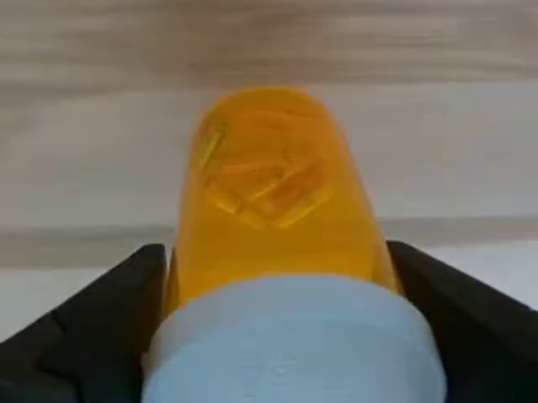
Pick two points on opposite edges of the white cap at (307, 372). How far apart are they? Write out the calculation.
True size ~ 4.1 cm
Edges: (147, 372), (443, 372)
Size in pixels = 443 - 147 = 296 px
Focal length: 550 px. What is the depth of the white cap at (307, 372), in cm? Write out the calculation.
Depth = focal length * true size / size in pixels = 550 * 4.1 / 296 = 7.6 cm
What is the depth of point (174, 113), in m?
0.15
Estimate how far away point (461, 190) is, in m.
0.16
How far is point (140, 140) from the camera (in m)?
0.15
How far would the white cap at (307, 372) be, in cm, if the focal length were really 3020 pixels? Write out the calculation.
Depth = focal length * true size / size in pixels = 3020 * 4.1 / 296 = 41.8 cm
